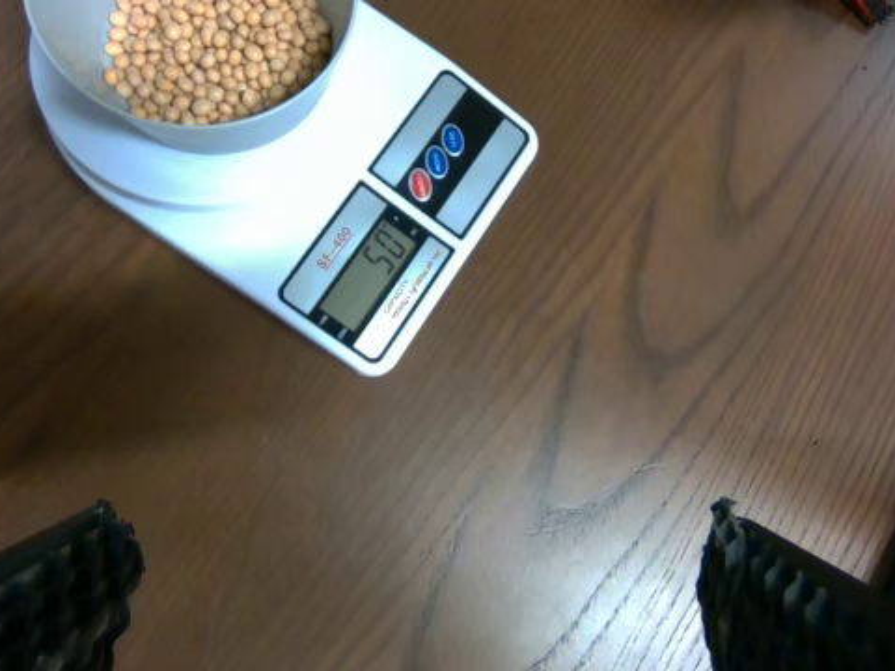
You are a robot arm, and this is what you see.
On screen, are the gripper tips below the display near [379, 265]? Yes
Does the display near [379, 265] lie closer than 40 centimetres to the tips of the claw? Yes
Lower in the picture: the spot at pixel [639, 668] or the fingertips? The spot at pixel [639, 668]
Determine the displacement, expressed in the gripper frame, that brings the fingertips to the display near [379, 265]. 2.1 centimetres left, 2.2 centimetres down and 19.6 centimetres forward
